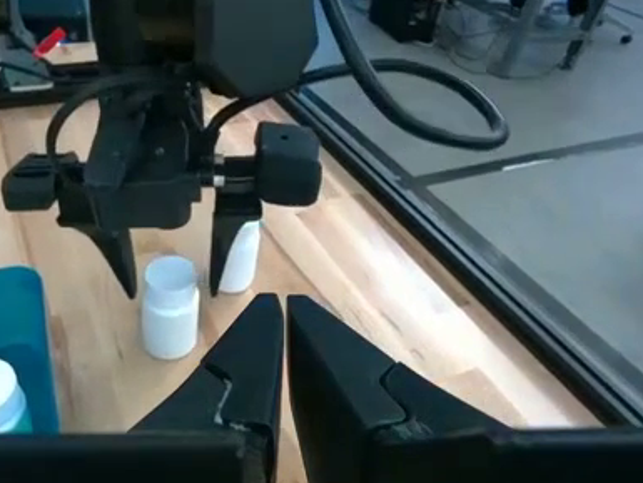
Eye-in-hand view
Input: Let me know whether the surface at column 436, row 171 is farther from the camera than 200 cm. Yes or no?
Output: Yes
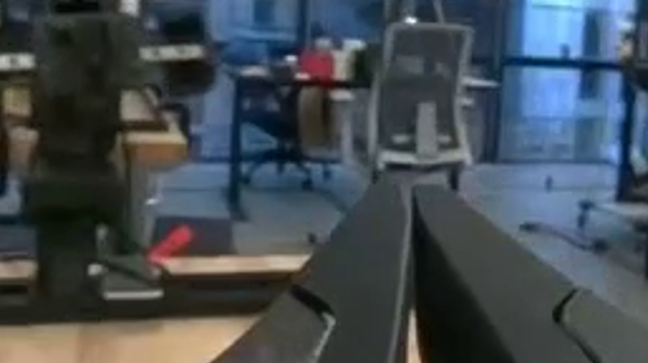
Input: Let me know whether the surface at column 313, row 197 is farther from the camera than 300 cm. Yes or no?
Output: Yes
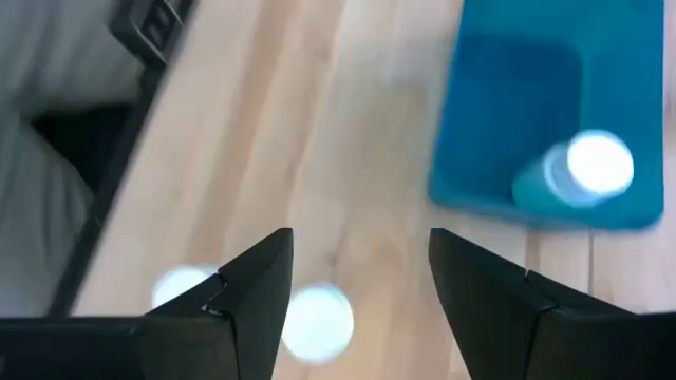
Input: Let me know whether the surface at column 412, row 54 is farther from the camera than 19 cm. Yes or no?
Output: Yes
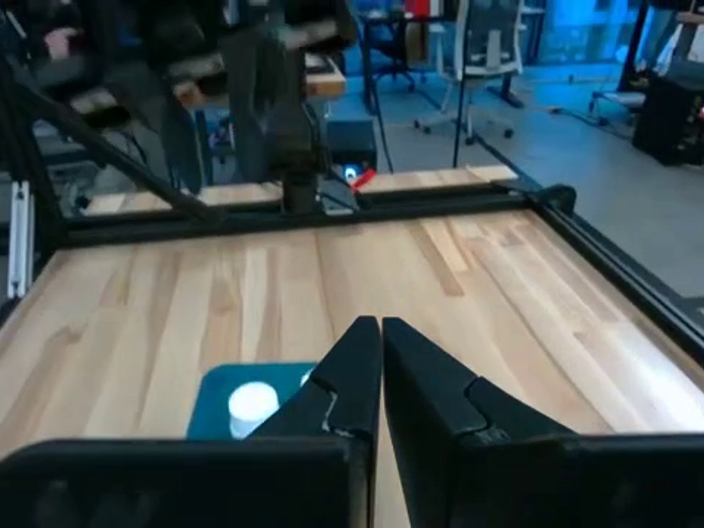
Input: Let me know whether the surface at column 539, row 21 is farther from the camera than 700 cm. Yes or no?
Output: No
